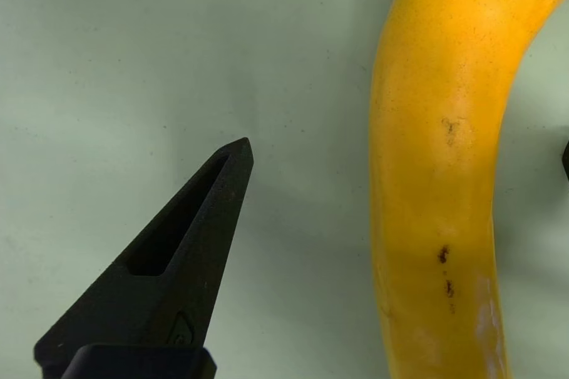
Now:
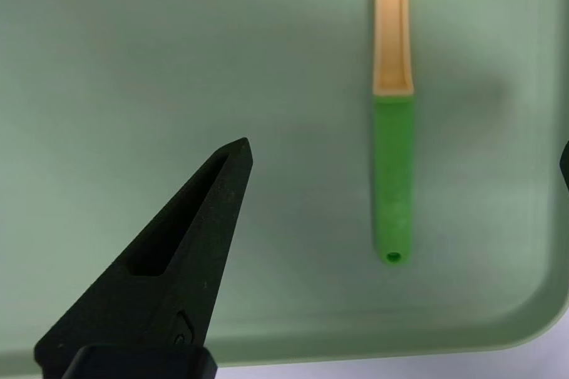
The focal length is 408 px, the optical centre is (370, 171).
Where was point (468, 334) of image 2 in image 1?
out of view
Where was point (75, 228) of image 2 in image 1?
[327, 314]
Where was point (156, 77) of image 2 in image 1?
[551, 189]
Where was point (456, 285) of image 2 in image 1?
out of view
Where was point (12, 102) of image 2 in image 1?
[354, 150]
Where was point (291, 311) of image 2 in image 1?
out of view
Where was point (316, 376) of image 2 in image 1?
out of view
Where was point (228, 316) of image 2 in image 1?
out of view
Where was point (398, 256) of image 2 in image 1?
out of view
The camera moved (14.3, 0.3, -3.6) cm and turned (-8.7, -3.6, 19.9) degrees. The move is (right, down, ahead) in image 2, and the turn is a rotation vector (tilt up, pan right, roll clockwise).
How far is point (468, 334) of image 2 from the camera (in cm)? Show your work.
Match in image 1: out of view, so can't triangulate
Estimated depth ≈ 19.4 cm
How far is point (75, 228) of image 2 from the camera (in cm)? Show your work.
Match in image 1: (327, 314)
Lens distortion: small
Corrected for the turn = (327, 314) rotated by (8.7, 3.6, -19.9) degrees = (392, 250)
Parallax in x = 392 - 75 = 317 px
Pixels from centre = 392 - 370 = 22 px
Depth = (focal length × move right - pixels from centre × move ahead) / parallax = (408 × 14.3 - 22 × (-3.6)) / 317 = (5834.4 - (-79.2)) / 317 = 5913.6 / 317 = 18.7 cm
